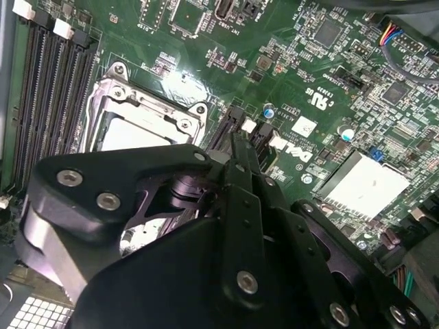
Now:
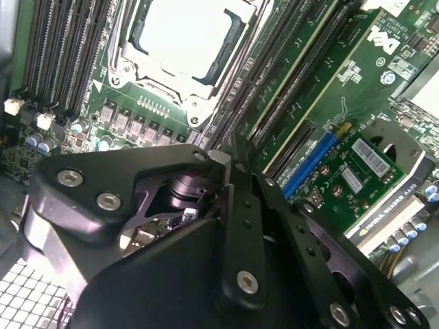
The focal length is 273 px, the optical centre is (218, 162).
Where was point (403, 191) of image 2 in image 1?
hidden
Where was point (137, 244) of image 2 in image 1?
hidden
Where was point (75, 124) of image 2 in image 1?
hidden
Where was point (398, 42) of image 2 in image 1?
[309, 155]
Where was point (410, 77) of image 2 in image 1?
[322, 178]
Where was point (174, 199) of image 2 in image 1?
moved
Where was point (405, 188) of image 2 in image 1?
hidden
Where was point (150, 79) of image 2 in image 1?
hidden
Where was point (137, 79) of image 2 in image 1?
hidden
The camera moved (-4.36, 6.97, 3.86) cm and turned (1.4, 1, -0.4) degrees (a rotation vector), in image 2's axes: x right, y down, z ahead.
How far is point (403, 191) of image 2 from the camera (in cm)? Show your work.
In image 1: hidden, so can't triangulate
Depth ≈ 12.5 cm
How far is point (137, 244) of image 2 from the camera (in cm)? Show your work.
In image 1: hidden, so can't triangulate
Depth ≈ 21.9 cm
